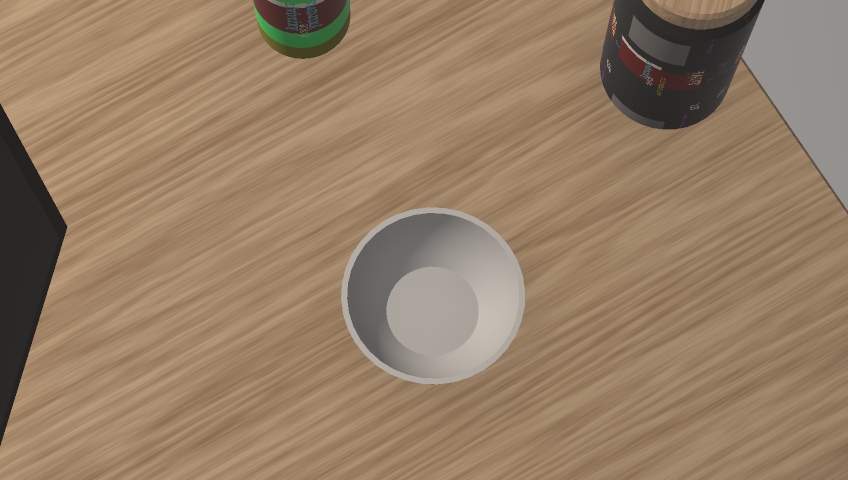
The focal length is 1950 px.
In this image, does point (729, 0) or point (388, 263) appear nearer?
point (729, 0)

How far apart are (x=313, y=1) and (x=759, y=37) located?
883 mm

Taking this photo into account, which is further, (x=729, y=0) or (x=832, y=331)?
(x=832, y=331)

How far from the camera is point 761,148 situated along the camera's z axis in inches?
40.60

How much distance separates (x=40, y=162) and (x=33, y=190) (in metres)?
0.181

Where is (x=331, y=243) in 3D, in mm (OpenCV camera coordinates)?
(-48, 2, 1014)

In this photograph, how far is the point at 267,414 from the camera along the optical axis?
98.6 cm

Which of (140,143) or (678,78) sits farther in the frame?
(140,143)

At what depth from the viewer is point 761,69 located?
1772 mm

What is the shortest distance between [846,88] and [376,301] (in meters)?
0.888

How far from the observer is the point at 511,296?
98.2 cm

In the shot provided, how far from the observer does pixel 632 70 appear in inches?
38.45

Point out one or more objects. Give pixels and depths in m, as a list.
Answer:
- bowl [433,295]: 1.002 m

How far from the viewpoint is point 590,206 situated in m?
1.021

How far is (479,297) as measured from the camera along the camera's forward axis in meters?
1.000

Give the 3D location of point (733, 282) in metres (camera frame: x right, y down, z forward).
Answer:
(0.160, 0.022, 1.009)

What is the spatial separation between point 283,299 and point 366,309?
4.6 cm

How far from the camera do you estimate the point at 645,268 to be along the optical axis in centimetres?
101.1
